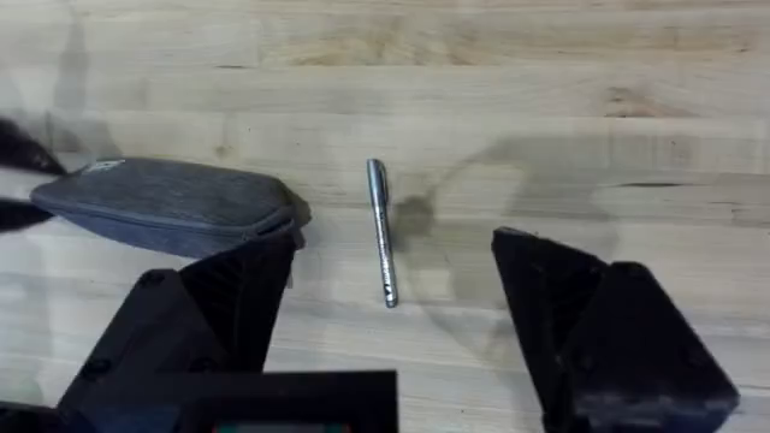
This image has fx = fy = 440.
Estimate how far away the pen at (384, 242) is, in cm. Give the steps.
Real size ~ 14.0 cm
Edge pixels: (375, 159), (391, 306)
Apparent size = sqrt((391 - 375)**2 + (306 - 159)**2) = 148 px
Distance = focal length * real size / apparent size = 440 * 14.0 / 148 = 41.6 cm
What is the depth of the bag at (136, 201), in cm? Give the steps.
Real size ~ 22.4 cm
Edge pixels: (39, 186), (293, 227)
Apparent size = sqrt((293 - 39)**2 + (227 - 186)**2) = 257 px
Distance = focal length * real size / apparent size = 440 * 22.4 / 257 = 38.4 cm
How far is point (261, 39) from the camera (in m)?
0.431
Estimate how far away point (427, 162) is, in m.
0.412
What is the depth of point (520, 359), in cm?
41.0
